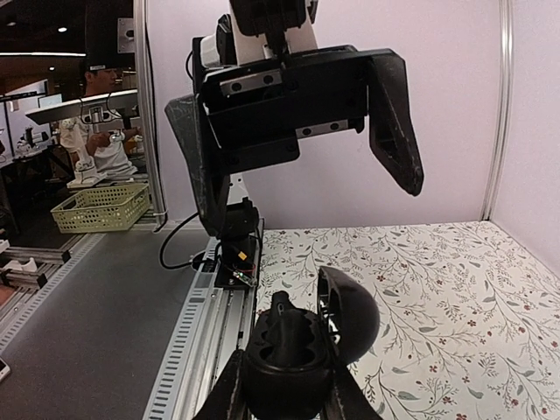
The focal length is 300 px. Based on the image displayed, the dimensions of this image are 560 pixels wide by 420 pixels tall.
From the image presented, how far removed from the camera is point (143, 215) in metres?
0.88

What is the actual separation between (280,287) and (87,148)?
1066mm

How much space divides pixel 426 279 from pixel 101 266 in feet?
2.40

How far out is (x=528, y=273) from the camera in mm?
519

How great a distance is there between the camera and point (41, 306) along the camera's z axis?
1.517 ft

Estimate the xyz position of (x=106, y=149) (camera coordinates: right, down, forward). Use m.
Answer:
(-0.833, -0.281, 1.238)

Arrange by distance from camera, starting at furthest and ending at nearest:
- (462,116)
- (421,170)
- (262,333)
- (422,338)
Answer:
(462,116) → (422,338) → (421,170) → (262,333)

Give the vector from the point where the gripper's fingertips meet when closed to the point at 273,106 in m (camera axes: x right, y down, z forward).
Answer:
(-0.006, -0.115, 0.083)

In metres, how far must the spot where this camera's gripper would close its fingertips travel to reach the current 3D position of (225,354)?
0.36

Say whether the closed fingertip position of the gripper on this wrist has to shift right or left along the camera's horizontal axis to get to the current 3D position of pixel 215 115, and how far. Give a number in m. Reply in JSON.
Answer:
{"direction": "left", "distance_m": 0.042}

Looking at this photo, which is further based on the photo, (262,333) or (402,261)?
(402,261)

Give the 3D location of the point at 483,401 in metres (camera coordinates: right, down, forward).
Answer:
(0.276, 0.263, 0.282)

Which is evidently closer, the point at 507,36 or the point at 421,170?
the point at 421,170

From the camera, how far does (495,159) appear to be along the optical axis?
75.6 cm

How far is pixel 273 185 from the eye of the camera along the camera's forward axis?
804mm

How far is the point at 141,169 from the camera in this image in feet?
4.70

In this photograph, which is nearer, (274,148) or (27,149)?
(274,148)

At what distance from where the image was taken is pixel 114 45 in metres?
0.70

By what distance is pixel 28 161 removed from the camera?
107.27 inches

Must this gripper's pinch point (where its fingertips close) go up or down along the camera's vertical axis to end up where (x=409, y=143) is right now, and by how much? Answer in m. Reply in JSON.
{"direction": "up", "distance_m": 0.082}

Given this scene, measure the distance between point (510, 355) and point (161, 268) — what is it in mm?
701

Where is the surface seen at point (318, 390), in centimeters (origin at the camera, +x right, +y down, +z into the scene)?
(0.9, 4.5, 6.4)

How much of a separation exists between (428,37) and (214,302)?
81.9 cm

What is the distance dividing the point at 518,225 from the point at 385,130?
812 millimetres

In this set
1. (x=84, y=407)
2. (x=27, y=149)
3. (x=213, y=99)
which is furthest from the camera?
(x=27, y=149)

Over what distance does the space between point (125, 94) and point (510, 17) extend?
1173 mm

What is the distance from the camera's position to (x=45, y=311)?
45.3cm
